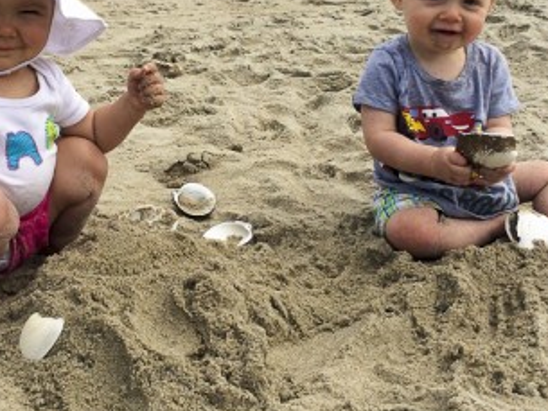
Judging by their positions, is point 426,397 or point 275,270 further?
point 275,270

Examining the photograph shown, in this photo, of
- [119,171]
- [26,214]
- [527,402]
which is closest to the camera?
[527,402]

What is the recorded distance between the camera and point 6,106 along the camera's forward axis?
2.49 meters

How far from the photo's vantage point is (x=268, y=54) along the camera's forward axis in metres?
5.32

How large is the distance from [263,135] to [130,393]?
2.16 m

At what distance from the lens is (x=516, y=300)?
2.57 m

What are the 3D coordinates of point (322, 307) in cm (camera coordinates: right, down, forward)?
(14, 29, 259)

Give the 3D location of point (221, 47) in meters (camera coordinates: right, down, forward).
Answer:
(-0.33, -0.99, 5.49)

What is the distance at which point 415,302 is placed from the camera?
2.55 m

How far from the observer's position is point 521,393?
6.98 feet

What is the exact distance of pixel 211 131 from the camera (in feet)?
13.4

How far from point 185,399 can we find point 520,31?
444cm

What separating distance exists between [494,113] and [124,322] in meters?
1.61

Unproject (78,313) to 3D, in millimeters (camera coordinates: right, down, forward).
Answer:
(-506, 279, 2271)

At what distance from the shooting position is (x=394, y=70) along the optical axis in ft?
10.1

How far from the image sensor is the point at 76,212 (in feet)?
9.16

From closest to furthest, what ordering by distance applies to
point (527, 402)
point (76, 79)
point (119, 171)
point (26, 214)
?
point (527, 402) → point (26, 214) → point (119, 171) → point (76, 79)

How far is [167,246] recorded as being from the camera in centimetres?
272

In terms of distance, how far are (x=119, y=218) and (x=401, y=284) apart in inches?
41.7

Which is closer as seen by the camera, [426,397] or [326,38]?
[426,397]

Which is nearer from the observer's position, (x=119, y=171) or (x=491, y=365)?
(x=491, y=365)

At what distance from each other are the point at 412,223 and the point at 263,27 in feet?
11.1

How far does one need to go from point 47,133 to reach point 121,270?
473 mm
